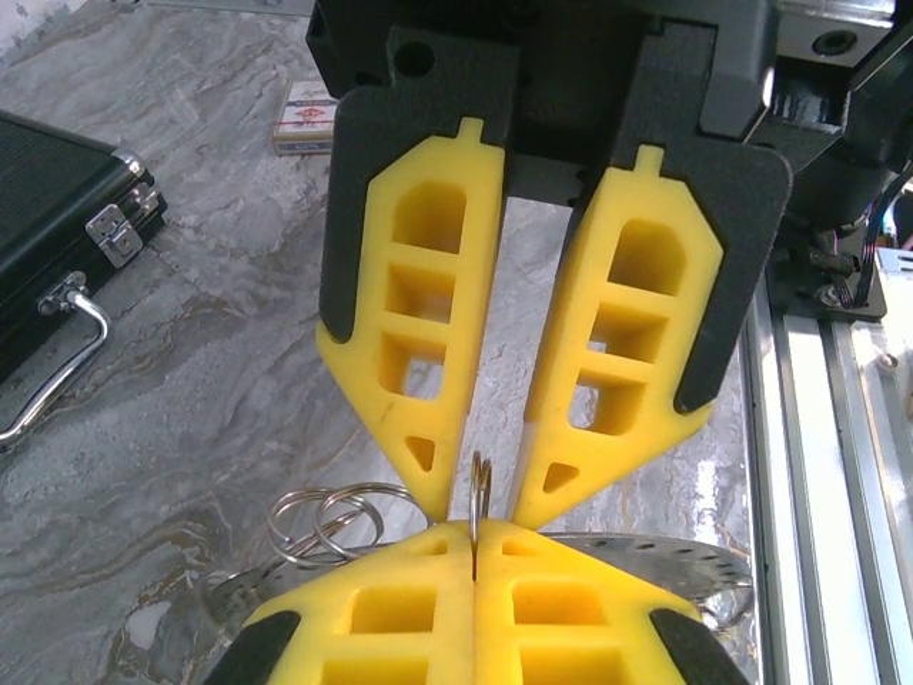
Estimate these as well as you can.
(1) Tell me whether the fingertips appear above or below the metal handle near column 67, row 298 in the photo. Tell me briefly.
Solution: The fingertips appear below the metal handle near column 67, row 298 in the photo.
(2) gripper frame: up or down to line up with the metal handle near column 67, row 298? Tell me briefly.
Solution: You'd move down.
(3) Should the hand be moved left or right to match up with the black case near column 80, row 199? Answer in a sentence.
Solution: Compared with the jaws, the black case near column 80, row 199 is off to the left.
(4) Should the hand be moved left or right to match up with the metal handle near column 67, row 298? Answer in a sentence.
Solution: Compared with the jaws, the metal handle near column 67, row 298 is off to the left.
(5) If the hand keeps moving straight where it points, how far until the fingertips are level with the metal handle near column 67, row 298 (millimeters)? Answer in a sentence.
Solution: Projected onto the approach axis, the distance from the fingertips to the metal handle near column 67, row 298 comes to 259 millimeters.
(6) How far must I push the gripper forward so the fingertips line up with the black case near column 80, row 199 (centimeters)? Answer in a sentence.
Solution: In the pointing direction, the distance still to close between the jaws and the black case near column 80, row 199 is 28.9 centimeters.
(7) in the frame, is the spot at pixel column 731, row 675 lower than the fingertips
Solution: Yes.
